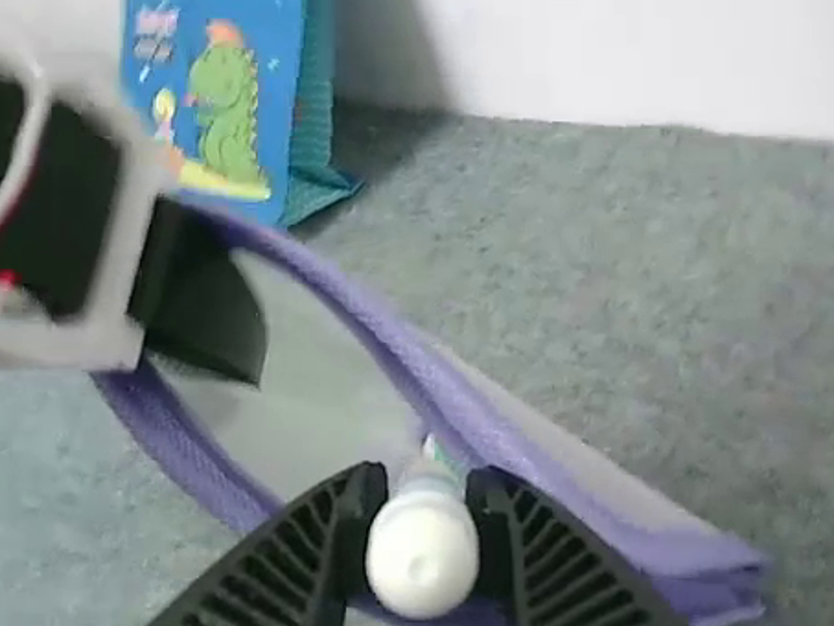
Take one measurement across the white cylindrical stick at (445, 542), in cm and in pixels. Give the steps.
Actual size ≈ 1.5 cm
Edges: (385, 507), (480, 563)
Apparent size = √((480 − 385)² + (563 − 507)²) = 110 px
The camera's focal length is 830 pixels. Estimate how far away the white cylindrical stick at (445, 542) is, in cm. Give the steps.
Depth = focal length × actual size ÷ apparent size = 830 × 1.5 ÷ 110 = 11.3 cm
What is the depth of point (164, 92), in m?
0.59
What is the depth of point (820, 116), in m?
0.45
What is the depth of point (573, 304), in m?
0.42
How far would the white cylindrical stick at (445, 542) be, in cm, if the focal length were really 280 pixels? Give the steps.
Depth = focal length × actual size ÷ apparent size = 280 × 1.5 ÷ 110 = 3.8 cm
